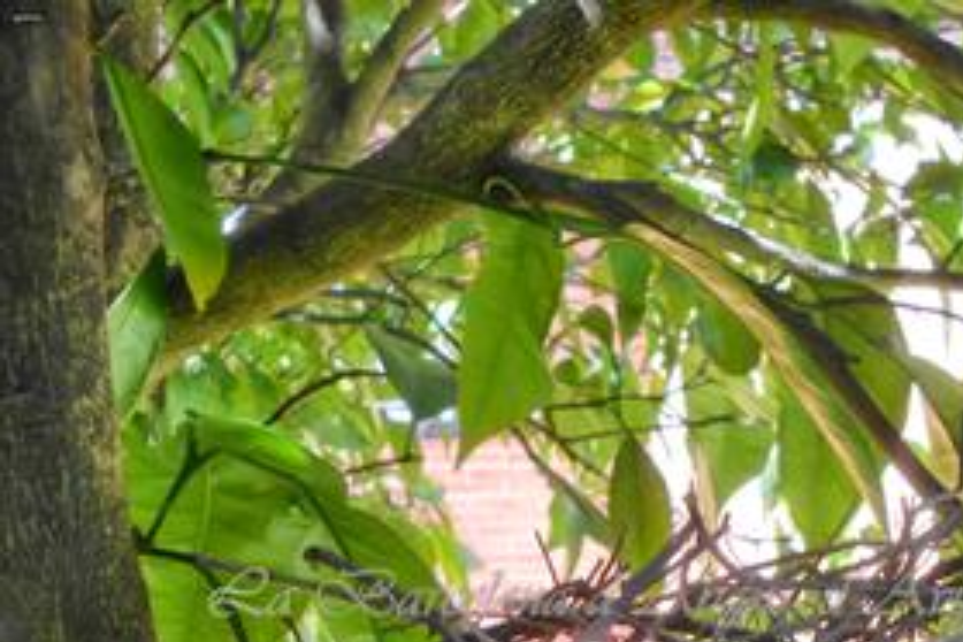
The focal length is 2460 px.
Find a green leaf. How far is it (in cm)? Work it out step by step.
Location: (170, 181)
Edge pixels: (112, 60), (219, 288)
Size in the image = sqrt((219 - 112)^2 + (288 - 60)^2) = 252 px
Real size: about 7.3 cm
Depth = focal length * real size / size in the image = 2460 * 7.3 / 252 = 71.3 cm
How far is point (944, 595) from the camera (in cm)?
79.6
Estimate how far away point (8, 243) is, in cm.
69.3
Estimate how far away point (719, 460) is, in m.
1.038
